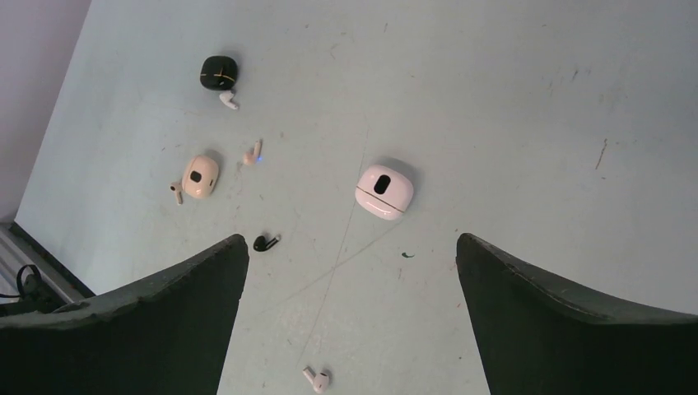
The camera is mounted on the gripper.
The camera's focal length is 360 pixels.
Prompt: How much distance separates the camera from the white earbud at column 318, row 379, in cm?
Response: 35.5

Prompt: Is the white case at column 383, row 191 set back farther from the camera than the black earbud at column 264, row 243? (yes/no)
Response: No

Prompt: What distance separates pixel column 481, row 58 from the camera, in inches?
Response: 13.0

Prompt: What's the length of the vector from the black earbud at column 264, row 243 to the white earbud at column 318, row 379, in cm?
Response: 15.5

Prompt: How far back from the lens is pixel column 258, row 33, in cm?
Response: 46.0

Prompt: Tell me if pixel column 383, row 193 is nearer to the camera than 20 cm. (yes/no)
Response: No

